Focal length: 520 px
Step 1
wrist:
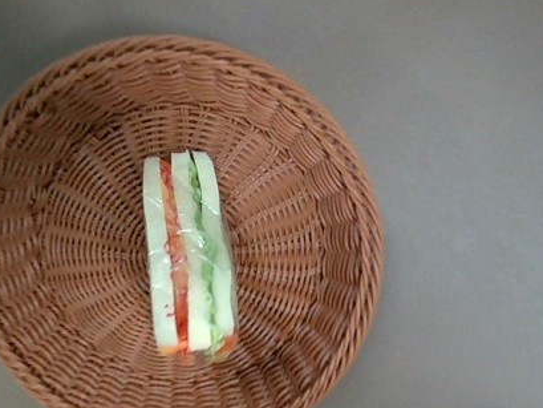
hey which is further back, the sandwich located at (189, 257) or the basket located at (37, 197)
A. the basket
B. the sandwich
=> A
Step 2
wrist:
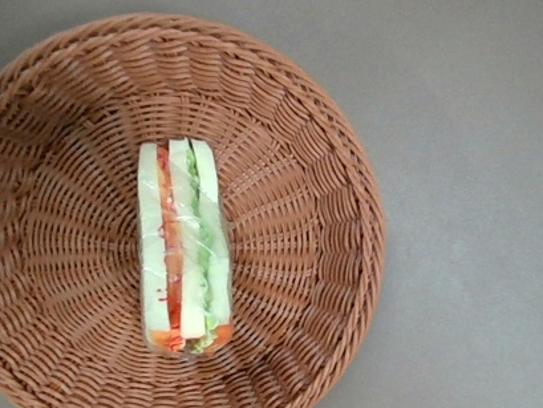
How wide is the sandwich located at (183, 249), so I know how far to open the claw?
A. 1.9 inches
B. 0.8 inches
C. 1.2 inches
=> A
